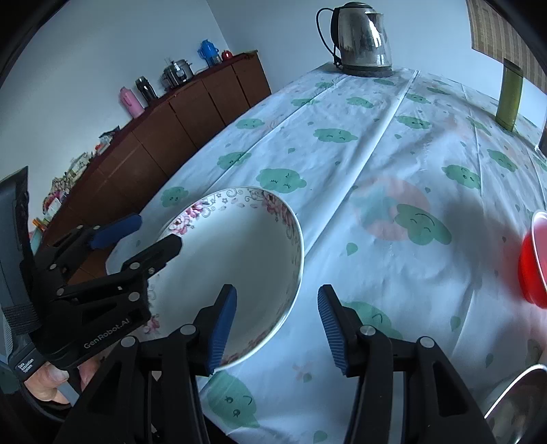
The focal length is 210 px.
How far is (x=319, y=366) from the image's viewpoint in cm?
14.1

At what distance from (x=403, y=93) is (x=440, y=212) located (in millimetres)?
349

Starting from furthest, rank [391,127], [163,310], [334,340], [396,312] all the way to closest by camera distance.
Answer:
1. [391,127]
2. [163,310]
3. [396,312]
4. [334,340]

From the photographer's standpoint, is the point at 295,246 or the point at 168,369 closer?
the point at 168,369

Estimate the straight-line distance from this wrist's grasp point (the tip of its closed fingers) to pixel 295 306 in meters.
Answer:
0.05

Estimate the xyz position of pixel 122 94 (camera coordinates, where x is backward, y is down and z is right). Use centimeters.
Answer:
(-115.2, -124.5, -134.9)

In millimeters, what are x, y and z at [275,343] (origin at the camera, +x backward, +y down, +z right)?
(-161, 91, 0)

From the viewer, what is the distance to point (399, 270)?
16.2 cm

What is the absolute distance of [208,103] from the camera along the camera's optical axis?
1638mm

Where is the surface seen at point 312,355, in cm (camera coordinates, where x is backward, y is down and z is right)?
(-14.8, 9.6, 3.0)

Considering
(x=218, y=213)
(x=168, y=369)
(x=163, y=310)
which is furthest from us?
(x=218, y=213)

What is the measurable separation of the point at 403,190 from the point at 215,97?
2.08 metres

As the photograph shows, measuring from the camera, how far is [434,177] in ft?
0.66

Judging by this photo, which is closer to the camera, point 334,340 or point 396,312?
point 334,340

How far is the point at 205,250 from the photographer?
8.66 inches

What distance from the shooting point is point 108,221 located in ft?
4.45

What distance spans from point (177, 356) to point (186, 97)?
79.53 inches

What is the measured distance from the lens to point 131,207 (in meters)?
1.50

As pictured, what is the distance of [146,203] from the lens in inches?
63.18

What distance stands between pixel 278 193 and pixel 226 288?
16.5 centimetres

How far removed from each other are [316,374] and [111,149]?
184.4 centimetres

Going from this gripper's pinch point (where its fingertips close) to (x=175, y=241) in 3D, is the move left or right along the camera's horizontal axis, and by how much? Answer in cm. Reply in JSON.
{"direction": "left", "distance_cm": 7.8}

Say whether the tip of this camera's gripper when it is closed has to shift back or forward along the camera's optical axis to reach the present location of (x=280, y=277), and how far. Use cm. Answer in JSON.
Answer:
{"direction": "forward", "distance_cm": 3.7}

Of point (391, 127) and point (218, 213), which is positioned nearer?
point (218, 213)

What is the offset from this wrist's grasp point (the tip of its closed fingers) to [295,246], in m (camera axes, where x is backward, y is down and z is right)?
(-0.024, -0.029, 0.013)

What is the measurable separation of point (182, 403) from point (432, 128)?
423 millimetres

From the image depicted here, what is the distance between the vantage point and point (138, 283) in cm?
10.6
